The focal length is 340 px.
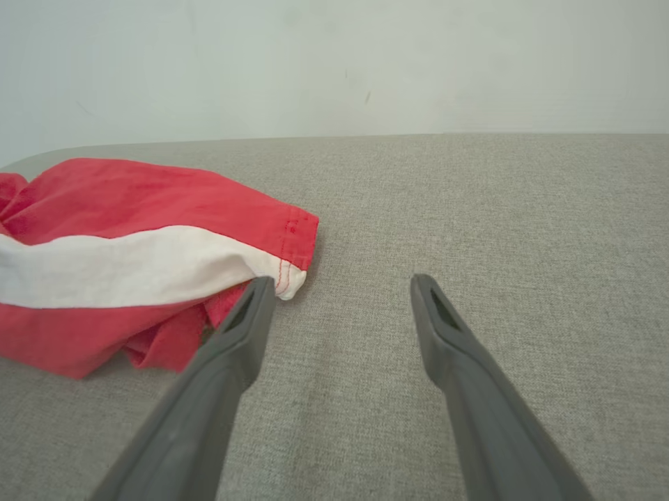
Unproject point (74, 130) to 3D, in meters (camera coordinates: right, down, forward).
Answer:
(-0.528, -0.243, 0.728)

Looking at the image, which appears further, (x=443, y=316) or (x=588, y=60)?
(x=588, y=60)

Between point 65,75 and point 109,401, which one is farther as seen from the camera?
point 65,75

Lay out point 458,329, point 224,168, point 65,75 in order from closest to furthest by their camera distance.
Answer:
point 458,329 → point 224,168 → point 65,75

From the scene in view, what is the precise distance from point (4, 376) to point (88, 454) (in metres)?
0.084

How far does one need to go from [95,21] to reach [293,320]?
2.250ft

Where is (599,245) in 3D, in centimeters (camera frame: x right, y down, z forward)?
(15.5, -0.3, 19.0)

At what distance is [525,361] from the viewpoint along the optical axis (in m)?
0.144

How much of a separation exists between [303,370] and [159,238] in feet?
0.297

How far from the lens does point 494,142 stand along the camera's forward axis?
329mm

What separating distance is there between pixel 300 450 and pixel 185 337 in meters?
0.075

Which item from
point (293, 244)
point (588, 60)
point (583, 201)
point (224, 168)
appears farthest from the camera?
point (588, 60)

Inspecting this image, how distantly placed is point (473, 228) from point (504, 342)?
8.7 centimetres

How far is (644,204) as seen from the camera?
0.215 metres

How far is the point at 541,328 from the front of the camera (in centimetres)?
15.5

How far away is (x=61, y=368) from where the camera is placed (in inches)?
6.53

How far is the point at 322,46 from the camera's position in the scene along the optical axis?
0.525 meters

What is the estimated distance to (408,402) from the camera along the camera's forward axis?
139mm

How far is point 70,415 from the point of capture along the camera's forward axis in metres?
0.163

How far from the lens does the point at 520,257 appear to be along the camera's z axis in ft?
0.625

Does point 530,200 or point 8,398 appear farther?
point 530,200

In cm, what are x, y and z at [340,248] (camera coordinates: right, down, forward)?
(0.4, -0.2, 21.8)

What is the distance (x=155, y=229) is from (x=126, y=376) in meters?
0.076
